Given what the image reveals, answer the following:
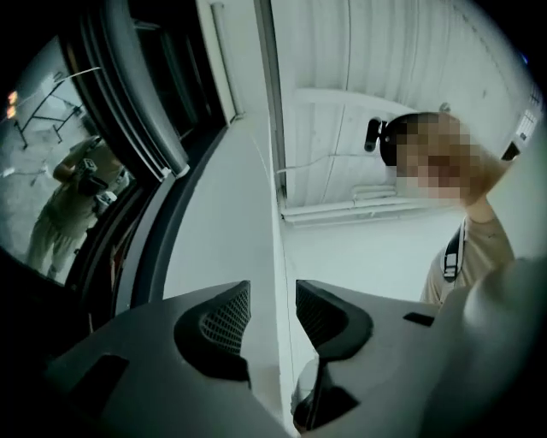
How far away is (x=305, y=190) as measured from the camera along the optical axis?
6.116 feet

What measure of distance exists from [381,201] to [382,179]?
0.394 meters

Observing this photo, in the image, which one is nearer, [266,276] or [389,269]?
[266,276]

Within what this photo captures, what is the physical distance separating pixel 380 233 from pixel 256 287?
2372 mm

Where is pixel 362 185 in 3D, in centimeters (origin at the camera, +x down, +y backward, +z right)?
(-51.7, -174.9, 137.7)

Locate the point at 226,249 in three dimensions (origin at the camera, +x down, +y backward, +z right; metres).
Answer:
(0.060, -0.241, -0.093)

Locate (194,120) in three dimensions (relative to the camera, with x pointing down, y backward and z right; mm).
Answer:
(-674, -680, -542)

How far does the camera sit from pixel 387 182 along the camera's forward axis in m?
1.684

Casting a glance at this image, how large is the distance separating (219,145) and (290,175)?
3.165ft

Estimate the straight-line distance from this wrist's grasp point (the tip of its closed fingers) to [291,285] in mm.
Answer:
1630

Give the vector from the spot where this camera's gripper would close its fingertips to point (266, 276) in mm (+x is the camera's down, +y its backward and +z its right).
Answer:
(44, -95, -21)

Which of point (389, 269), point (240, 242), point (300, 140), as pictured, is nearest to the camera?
point (240, 242)

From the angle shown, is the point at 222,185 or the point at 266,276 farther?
the point at 222,185

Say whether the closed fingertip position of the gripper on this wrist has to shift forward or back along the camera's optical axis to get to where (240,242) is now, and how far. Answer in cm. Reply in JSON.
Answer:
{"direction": "forward", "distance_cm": 13.6}

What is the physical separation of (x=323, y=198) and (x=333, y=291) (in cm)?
213.3

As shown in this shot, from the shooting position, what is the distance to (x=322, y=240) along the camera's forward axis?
5.974 ft

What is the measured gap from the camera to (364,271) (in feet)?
4.943

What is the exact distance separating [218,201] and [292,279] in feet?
5.049

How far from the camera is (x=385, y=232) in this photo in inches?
69.51

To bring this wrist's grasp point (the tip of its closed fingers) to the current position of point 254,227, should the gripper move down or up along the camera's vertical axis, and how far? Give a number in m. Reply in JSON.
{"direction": "up", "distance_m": 0.036}

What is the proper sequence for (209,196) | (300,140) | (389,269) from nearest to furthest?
(209,196), (300,140), (389,269)

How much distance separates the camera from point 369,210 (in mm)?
1667

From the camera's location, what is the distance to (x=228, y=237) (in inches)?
10.05

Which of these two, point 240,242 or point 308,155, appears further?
point 308,155

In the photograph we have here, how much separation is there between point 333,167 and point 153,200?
1746 mm

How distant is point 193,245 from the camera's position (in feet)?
0.837

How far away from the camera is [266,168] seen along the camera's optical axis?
364 mm
